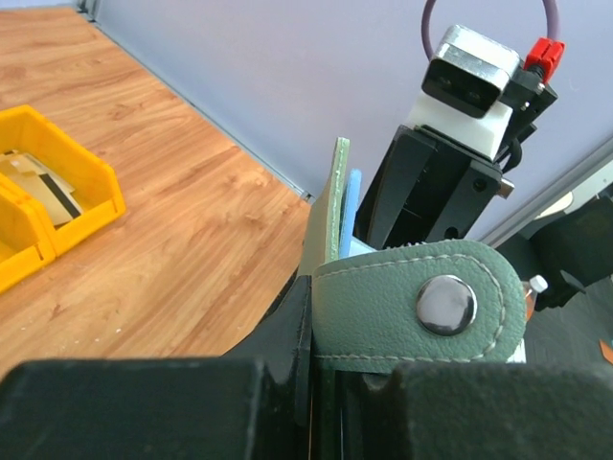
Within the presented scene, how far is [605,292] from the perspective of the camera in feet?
13.914

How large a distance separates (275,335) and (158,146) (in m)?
0.745

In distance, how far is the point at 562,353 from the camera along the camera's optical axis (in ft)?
9.333

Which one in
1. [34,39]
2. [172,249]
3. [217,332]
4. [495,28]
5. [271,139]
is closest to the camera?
[217,332]

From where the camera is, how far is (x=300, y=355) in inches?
3.24

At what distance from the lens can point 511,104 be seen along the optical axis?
231 millimetres

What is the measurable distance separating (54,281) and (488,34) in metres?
0.764

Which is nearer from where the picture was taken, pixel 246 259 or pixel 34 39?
pixel 246 259

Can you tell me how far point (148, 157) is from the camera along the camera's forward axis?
2.417 feet

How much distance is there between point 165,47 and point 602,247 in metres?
2.457

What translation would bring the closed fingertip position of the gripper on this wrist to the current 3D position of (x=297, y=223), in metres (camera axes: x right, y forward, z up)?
(-0.026, 0.696, 0.033)

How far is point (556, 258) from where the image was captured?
7.967 ft

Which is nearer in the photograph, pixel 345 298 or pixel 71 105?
pixel 345 298

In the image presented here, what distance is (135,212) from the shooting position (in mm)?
648

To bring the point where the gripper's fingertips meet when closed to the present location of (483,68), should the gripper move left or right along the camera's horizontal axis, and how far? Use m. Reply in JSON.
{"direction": "right", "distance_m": 0.084}

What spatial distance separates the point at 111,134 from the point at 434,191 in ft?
2.100

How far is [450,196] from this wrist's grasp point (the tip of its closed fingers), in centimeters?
12.4

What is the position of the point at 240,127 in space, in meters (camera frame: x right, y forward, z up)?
(-0.153, 0.980, 0.238)

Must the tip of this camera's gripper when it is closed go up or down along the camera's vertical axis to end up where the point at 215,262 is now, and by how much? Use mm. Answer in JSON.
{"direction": "down", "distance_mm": 31}

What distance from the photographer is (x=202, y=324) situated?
0.588 metres

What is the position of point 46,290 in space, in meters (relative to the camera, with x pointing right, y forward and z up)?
(-0.310, 0.508, -0.073)

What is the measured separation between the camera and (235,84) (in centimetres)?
93.1

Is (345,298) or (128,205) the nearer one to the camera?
(345,298)

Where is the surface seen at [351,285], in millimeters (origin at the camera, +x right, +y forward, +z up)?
(8, 75, -10)

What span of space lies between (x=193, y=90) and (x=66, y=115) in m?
0.337

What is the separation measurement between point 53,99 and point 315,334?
0.784m

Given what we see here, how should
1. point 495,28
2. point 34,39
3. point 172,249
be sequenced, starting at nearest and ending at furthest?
point 172,249 < point 495,28 < point 34,39
